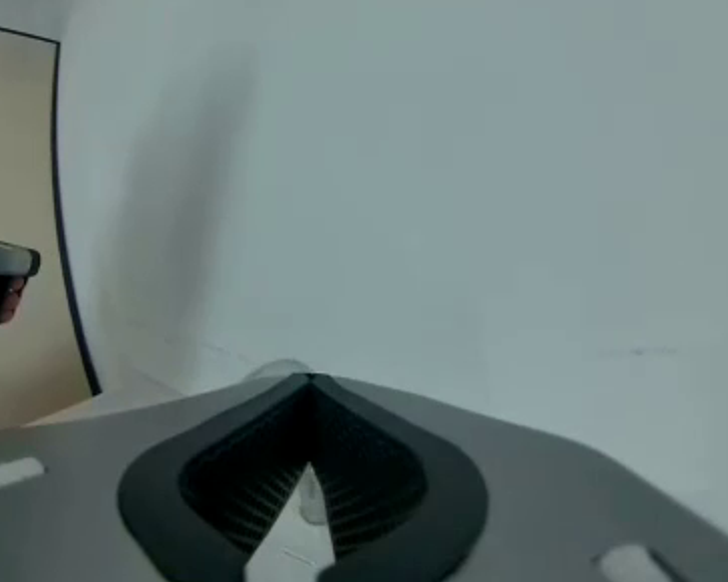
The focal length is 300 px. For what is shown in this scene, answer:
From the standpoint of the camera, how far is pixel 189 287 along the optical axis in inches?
17.76

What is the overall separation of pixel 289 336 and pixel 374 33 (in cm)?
39.1

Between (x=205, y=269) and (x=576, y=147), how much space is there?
1.632ft

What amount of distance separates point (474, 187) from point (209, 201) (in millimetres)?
358

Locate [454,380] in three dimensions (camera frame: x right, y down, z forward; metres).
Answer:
(0.100, 0.100, 0.341)

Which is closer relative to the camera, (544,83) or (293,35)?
(544,83)

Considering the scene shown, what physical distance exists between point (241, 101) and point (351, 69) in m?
0.17

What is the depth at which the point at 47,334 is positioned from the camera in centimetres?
58.2

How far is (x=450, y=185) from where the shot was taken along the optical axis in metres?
0.29

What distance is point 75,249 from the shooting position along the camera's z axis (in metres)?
0.60

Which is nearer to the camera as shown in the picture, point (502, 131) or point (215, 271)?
point (502, 131)

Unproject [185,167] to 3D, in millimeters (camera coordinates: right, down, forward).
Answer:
(-281, -188, 399)

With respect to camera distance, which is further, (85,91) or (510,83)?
(85,91)

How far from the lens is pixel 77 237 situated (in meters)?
0.58

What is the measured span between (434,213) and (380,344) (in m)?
0.16

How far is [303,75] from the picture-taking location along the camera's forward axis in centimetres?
30.5

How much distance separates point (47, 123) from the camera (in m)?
0.52

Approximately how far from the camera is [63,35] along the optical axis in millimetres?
468

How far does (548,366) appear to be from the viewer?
304mm

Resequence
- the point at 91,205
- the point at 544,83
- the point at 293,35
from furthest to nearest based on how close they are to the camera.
the point at 91,205
the point at 293,35
the point at 544,83

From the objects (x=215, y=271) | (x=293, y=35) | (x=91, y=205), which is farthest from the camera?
(x=91, y=205)

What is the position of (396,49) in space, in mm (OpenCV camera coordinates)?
(44, -259, 267)

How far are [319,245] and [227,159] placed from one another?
0.19m
